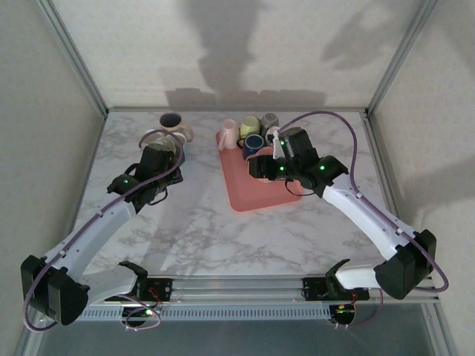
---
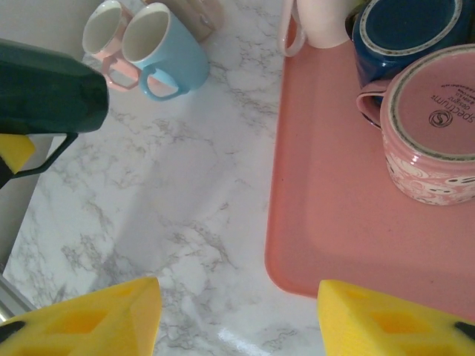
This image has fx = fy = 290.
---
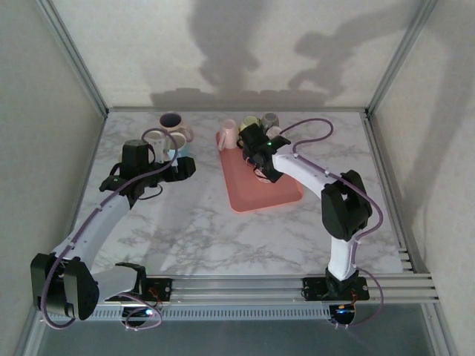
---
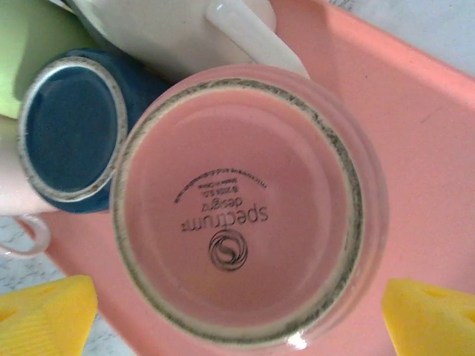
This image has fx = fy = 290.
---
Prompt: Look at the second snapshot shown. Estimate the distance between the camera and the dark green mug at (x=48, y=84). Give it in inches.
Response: about 9 inches

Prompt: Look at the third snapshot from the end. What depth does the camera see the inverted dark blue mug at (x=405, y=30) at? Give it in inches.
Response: about 9 inches

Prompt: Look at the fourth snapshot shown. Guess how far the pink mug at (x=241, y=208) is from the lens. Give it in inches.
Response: about 3 inches

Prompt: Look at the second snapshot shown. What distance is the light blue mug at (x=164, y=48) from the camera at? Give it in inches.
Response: about 14 inches

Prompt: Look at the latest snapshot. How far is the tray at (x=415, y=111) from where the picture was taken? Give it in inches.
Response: about 7 inches

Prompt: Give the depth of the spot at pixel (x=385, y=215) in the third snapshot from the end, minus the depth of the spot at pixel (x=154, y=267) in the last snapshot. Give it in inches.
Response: 8 inches

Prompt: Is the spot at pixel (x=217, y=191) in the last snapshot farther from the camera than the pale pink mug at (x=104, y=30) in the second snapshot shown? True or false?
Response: false

